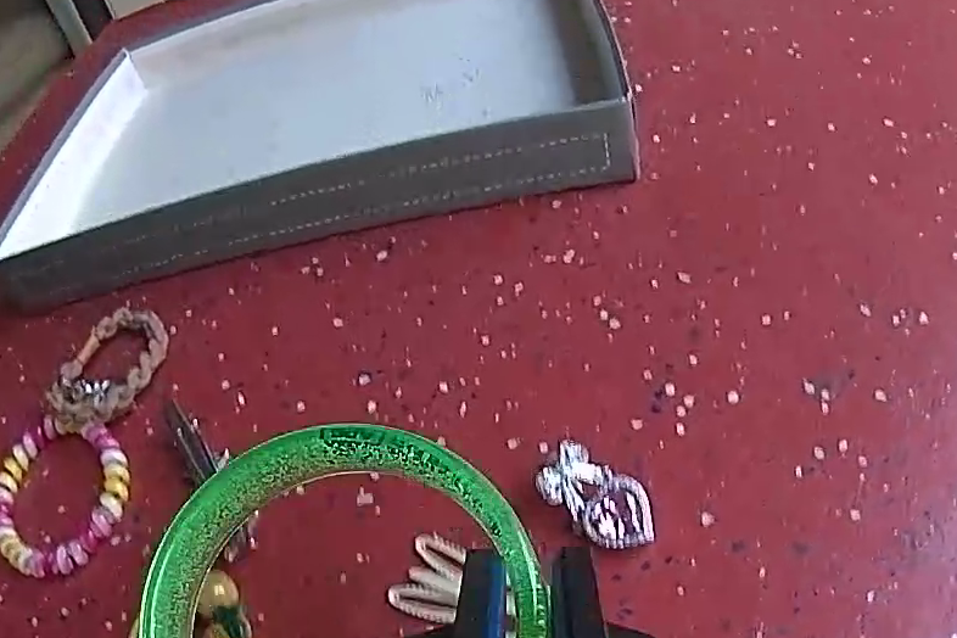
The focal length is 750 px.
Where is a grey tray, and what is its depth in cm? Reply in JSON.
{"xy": [442, 78], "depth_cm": 34.1}
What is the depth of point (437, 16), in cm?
39.0
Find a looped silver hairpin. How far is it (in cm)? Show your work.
Location: (611, 511)
Opposite edges: (550, 461), (652, 540)
Apparent size = √((652 - 550)² + (540 - 461)²) = 129 px
Actual size ≈ 3.3 cm
Depth = focal length × actual size / apparent size = 750 × 3.3 / 129 = 19.2 cm
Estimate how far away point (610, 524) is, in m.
0.188
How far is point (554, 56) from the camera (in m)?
0.338
